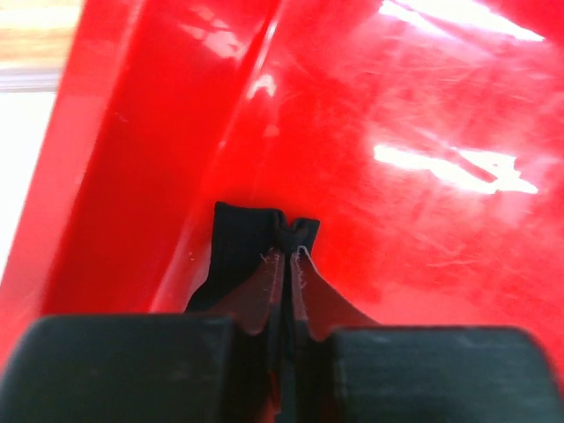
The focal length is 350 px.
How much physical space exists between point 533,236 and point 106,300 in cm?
17.1

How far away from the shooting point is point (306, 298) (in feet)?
0.30

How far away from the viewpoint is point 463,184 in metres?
0.14

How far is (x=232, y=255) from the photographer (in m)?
0.15

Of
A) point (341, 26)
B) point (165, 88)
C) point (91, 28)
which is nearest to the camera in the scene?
point (91, 28)

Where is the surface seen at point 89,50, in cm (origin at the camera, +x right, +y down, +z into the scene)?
(-4.7, -3.9, 8.2)

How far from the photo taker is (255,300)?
0.09m

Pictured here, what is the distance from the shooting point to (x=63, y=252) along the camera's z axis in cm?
9.4

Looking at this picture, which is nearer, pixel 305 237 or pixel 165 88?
pixel 165 88

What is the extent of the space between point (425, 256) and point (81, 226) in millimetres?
129

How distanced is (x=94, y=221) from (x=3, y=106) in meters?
0.11

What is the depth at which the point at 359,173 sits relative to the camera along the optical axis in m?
0.15

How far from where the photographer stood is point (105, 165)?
9.4 centimetres

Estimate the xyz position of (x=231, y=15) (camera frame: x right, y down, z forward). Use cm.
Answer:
(-1.9, -6.8, 11.8)

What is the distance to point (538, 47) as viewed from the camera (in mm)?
130

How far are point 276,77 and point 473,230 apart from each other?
0.343 feet

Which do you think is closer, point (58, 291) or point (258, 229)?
point (58, 291)

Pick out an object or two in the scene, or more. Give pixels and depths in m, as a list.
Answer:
- black sock [242, 239]: 0.151 m
- red tray [423, 221]: 0.146 m
